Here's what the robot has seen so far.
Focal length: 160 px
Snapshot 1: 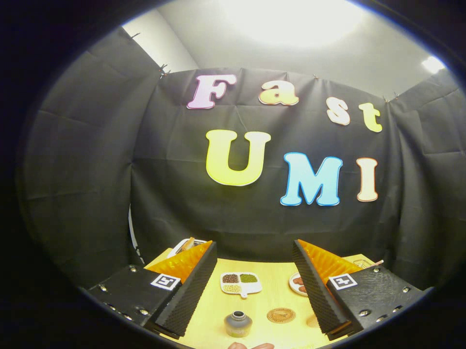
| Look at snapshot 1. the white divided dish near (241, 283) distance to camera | 45.2 centimetres. |
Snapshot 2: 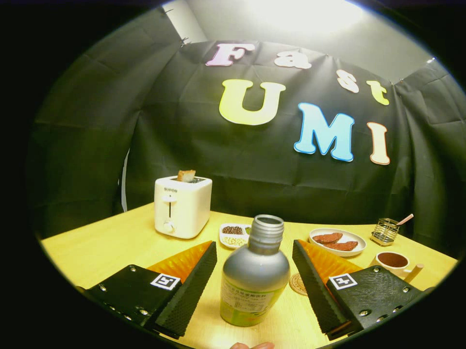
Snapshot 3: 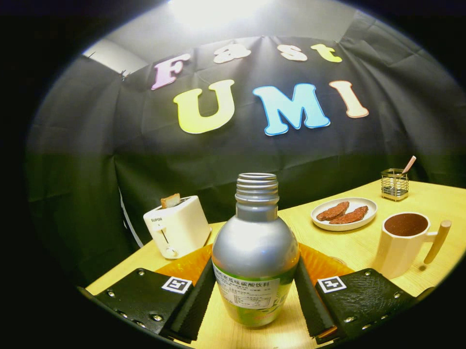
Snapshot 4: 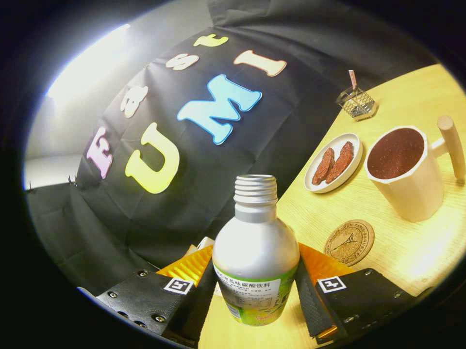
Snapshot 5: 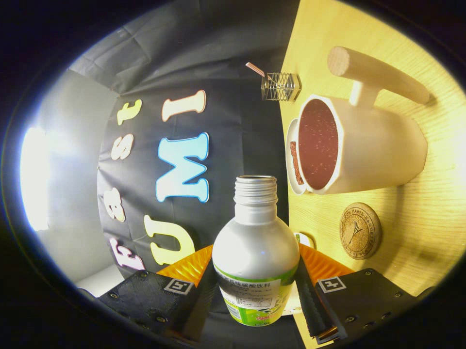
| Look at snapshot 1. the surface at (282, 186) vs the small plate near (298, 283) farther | The surface at (282, 186). |
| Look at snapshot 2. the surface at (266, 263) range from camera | 10.6 centimetres. |
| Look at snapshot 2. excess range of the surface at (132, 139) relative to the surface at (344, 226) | 21.9 centimetres. |
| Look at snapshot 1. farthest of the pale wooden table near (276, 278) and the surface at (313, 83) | The surface at (313, 83). |
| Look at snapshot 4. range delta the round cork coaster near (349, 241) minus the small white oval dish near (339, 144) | -21.3 centimetres. |
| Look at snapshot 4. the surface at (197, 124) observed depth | 66.9 centimetres. |
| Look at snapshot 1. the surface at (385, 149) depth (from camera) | 69.9 centimetres. |
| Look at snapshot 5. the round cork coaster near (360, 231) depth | 14.8 centimetres. |
